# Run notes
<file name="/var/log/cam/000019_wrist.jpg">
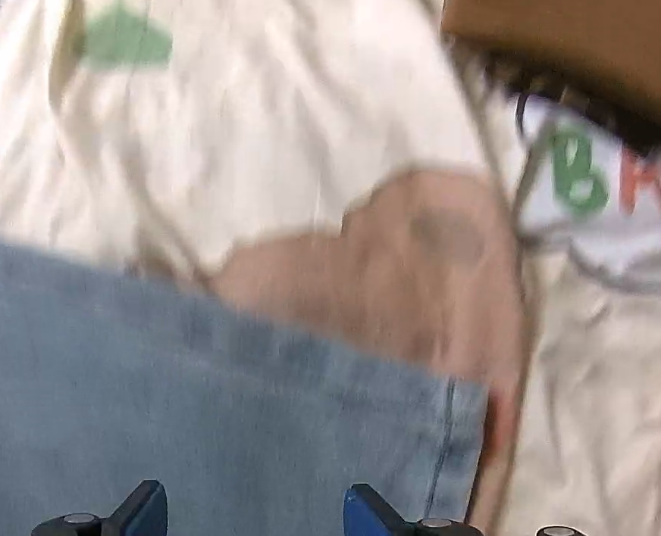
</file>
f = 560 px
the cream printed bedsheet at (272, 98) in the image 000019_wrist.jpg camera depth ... 0.279 meters
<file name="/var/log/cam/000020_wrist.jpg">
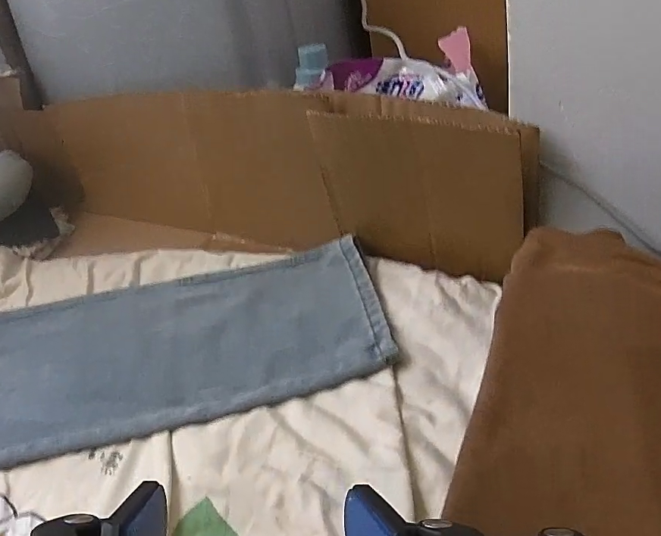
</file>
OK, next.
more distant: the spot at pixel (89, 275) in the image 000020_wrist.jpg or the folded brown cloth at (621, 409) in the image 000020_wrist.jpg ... The spot at pixel (89, 275) in the image 000020_wrist.jpg
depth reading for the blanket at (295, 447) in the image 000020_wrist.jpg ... 0.493 meters
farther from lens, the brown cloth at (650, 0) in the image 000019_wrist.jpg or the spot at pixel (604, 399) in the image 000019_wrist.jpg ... The brown cloth at (650, 0) in the image 000019_wrist.jpg
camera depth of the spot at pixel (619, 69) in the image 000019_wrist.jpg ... 0.246 meters
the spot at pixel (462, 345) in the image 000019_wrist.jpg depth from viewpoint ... 0.219 meters
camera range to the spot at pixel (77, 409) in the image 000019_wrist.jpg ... 0.215 meters
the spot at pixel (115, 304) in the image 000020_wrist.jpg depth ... 0.694 meters
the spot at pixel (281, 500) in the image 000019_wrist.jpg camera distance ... 0.199 meters
